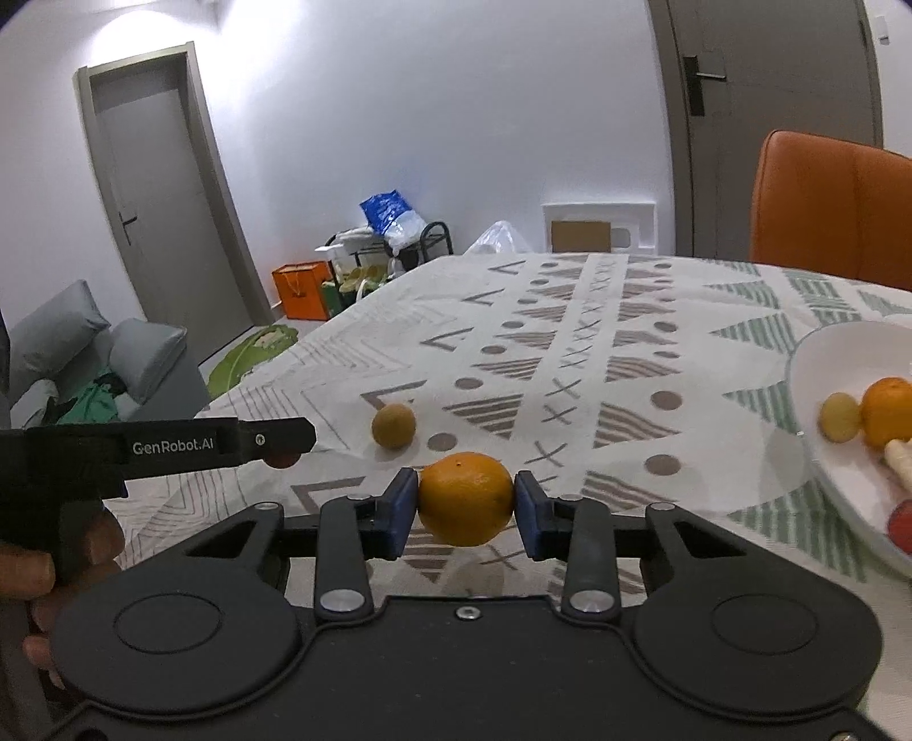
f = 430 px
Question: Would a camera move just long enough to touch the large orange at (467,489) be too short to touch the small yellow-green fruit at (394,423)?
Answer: yes

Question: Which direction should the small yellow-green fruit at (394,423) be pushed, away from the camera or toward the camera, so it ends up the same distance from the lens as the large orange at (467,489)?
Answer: toward the camera

